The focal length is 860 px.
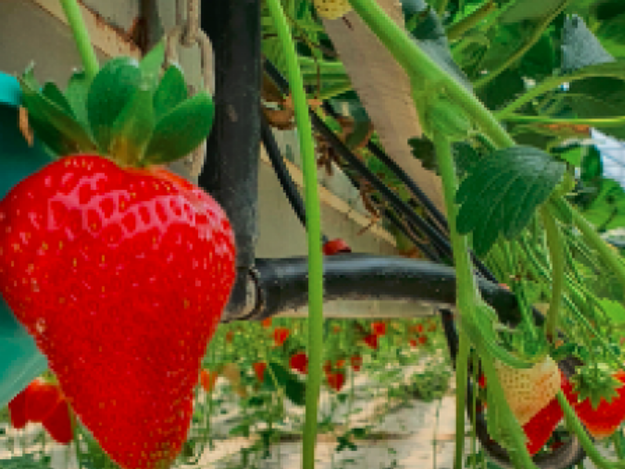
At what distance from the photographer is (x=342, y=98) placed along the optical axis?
801mm

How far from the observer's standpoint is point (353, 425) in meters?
3.78

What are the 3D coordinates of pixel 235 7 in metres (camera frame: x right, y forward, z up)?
(-0.03, 0.30, 0.08)

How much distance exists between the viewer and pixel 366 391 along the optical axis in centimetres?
485

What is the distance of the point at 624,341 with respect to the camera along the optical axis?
97 centimetres

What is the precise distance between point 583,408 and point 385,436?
2.89 meters

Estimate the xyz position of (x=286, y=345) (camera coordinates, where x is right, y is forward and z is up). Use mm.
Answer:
(-81, 2743, -355)

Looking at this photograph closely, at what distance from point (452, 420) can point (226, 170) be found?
3692mm

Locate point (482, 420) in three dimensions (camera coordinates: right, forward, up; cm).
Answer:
(12, 58, -13)

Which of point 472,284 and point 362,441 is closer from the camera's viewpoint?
point 472,284

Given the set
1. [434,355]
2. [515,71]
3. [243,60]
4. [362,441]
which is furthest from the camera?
[434,355]

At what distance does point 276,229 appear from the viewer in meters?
0.80

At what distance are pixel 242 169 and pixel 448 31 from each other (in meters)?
0.44

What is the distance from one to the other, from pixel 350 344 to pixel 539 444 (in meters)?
2.96

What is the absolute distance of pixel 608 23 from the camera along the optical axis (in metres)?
0.64

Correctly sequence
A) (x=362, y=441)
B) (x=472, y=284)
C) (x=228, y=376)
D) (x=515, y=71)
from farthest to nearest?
(x=362, y=441) > (x=228, y=376) > (x=515, y=71) > (x=472, y=284)

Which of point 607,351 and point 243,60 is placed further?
point 607,351

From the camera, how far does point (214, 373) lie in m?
2.22

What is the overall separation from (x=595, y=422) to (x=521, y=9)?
11.2 inches

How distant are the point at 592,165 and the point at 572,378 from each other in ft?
4.15

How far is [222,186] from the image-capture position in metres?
0.29

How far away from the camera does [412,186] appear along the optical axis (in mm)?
489

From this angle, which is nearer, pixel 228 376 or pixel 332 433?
pixel 228 376
